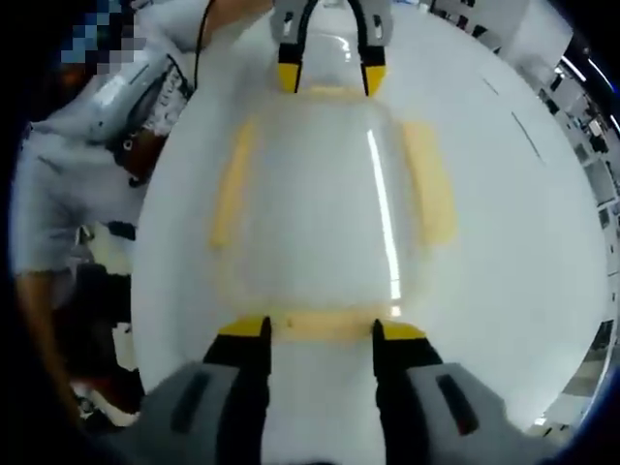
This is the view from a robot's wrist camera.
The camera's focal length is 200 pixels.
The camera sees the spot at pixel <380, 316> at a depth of 12.0 centimeters.
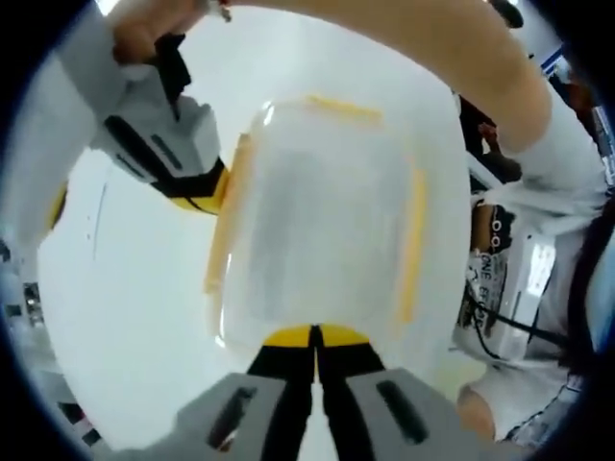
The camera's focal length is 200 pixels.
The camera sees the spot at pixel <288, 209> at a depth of 20.5 centimeters.
